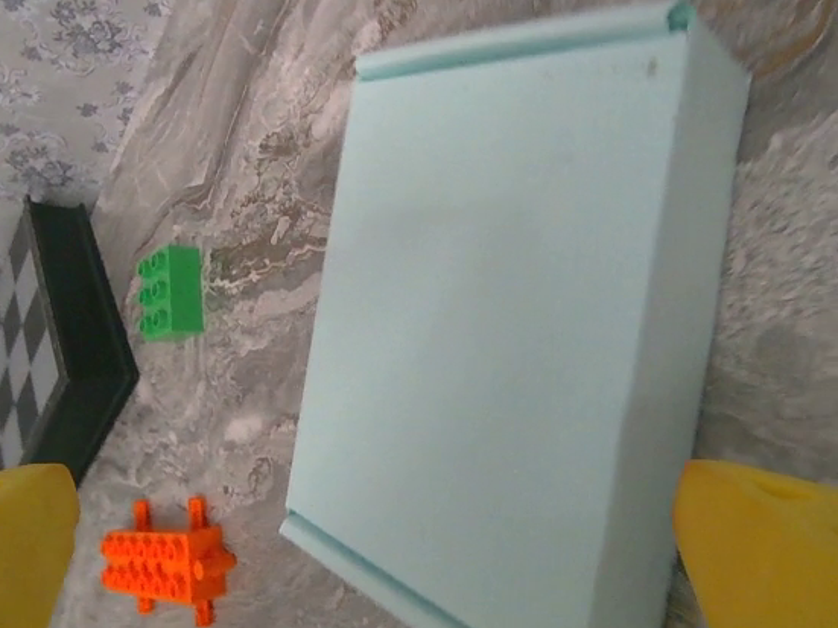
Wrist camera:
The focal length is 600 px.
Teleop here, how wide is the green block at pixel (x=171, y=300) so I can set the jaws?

about 1.4 inches

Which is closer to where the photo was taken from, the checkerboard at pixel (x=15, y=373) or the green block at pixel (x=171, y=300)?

the green block

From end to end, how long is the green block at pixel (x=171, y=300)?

about 2.0 inches

